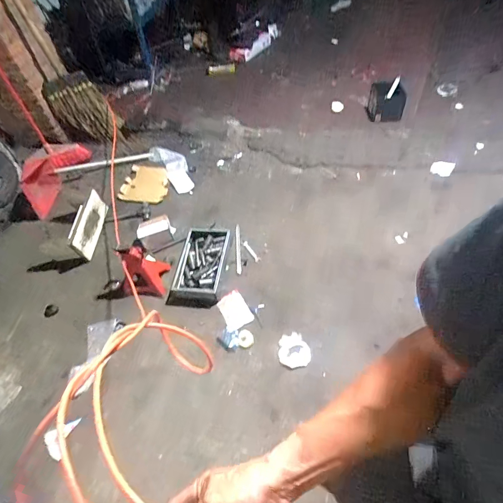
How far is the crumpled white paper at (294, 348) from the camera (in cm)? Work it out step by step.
Edges: (293, 331), (293, 369)
Actual span: about 14.9 cm
Span in the image = 369 - 331 = 38 px
Focal length: about 360 px
Distance = focal length * actual span / span in the image = 360 * 14.9 / 38 = 141.2 cm
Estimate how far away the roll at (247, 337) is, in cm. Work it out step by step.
Edges: (246, 329), (246, 349)
Actual span: about 8.0 cm
Span in the image = 349 - 329 = 20 px
Distance = focal length * actual span / span in the image = 360 * 8.0 / 20 = 144.0 cm
